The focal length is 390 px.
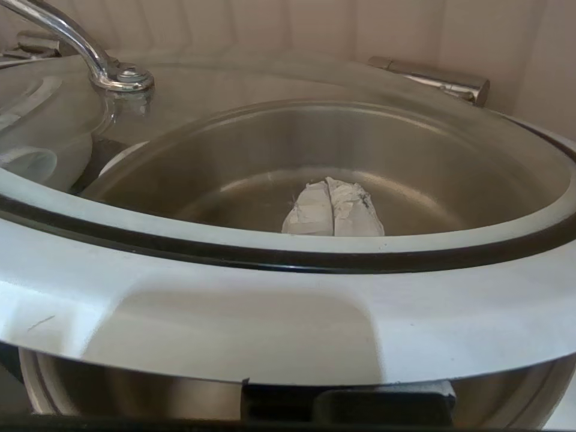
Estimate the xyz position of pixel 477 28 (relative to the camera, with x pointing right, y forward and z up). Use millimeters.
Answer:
(152, 307, 150)

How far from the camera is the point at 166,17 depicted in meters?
0.49

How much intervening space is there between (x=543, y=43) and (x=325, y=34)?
19.1 cm

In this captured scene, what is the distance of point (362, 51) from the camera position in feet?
1.23

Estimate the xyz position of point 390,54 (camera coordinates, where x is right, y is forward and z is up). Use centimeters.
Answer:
(9.6, 36.2, 15.1)

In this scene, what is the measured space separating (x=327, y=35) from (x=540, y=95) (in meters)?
0.20

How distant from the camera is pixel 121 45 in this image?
57.1 cm

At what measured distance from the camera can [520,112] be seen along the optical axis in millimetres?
327

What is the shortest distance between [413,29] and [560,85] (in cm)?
12.6

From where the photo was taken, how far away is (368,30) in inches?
14.16

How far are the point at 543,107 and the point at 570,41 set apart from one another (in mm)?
53

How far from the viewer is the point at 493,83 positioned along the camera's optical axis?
1.070ft

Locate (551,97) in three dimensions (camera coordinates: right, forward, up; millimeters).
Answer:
(213, 307, 96)

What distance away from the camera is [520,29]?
292 mm

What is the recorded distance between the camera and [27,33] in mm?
576

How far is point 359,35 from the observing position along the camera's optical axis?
367 millimetres

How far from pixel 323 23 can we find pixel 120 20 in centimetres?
31.6
